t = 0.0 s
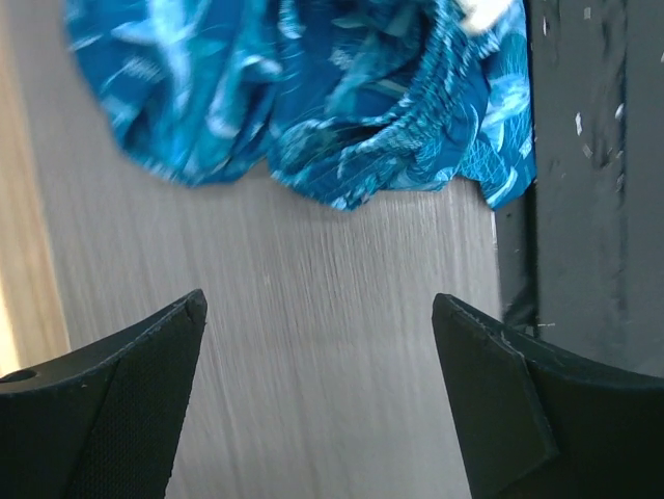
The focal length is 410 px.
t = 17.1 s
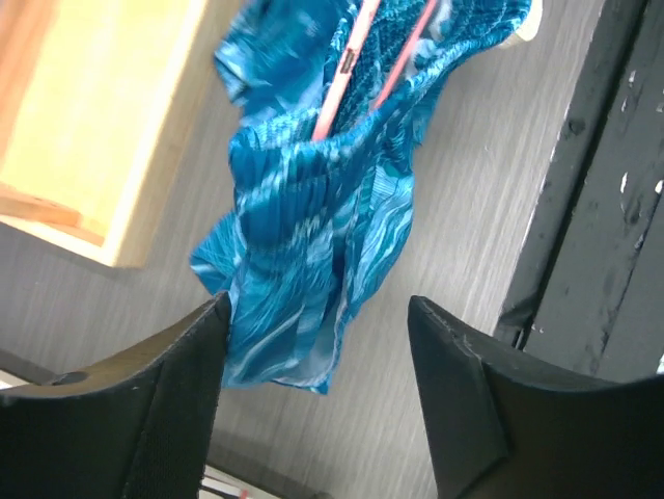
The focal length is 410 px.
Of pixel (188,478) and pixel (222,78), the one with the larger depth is pixel (222,78).
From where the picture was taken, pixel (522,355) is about 92mm away.
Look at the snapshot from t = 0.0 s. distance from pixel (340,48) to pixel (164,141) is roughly 125mm
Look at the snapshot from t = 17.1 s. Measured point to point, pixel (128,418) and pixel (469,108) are 391mm apart.
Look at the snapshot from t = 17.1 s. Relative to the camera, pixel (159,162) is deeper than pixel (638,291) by 58mm.
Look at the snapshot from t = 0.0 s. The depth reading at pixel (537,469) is 79mm.
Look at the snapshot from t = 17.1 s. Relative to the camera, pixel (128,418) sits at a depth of 69mm.
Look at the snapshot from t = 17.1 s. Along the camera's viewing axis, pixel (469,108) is 384mm out.
